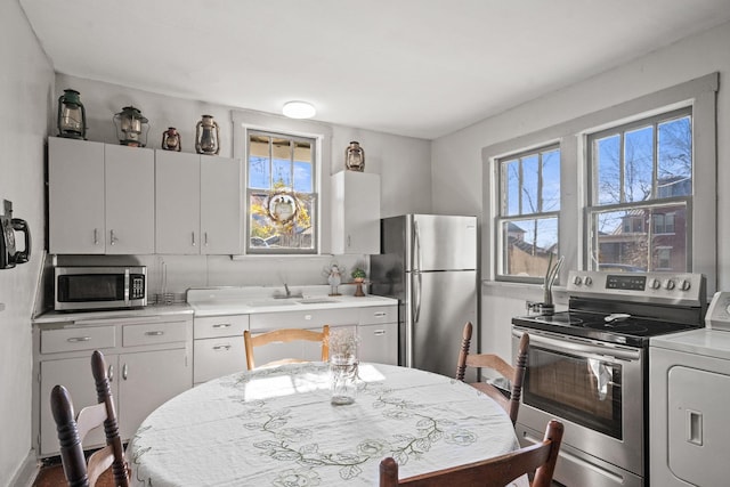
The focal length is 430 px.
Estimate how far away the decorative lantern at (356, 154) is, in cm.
431.2
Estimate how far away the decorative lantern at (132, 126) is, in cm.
331.8
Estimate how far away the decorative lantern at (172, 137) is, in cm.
349.0
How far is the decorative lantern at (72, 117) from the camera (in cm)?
305.5
